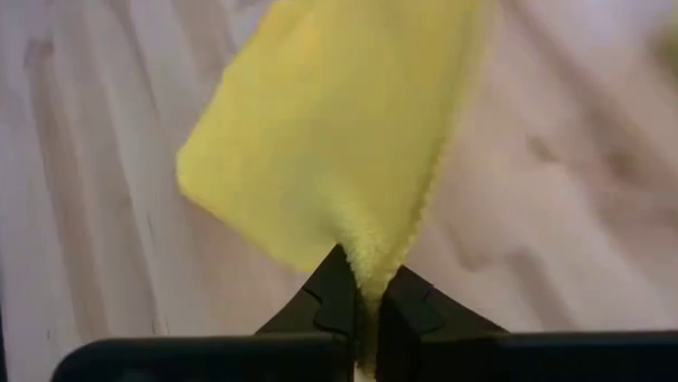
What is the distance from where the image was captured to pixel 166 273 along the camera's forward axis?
10.99 inches

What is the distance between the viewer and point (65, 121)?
1.104ft

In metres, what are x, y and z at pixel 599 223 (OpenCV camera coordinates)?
(0.167, 0.021, 0.236)

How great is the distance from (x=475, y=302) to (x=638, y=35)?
0.220m

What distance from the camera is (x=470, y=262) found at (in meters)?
0.243

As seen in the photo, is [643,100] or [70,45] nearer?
[643,100]

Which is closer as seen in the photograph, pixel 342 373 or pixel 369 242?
pixel 342 373

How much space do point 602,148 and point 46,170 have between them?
451 millimetres

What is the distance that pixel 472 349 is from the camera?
0.149 feet

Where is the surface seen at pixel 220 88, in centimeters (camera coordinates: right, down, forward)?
(-9.8, -8.5, 30.1)

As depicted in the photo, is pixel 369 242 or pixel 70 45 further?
pixel 70 45

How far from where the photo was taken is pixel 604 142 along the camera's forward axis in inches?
9.73

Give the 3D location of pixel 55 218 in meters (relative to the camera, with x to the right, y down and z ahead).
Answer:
(-0.248, 0.024, 0.311)

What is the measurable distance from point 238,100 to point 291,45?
0.060 meters

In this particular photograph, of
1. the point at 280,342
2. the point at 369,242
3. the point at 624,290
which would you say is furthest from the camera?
the point at 624,290

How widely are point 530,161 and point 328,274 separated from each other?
22.2 cm

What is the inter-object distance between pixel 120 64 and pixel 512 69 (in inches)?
13.52

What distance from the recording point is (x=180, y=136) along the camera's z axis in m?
0.308

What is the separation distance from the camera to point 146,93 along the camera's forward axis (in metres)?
0.327

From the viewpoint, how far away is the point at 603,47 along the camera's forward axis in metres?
0.263

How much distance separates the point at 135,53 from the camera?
34.1 cm

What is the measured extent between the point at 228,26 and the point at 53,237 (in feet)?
0.788

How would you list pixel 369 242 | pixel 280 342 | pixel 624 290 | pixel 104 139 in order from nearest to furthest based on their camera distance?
1. pixel 280 342
2. pixel 369 242
3. pixel 624 290
4. pixel 104 139
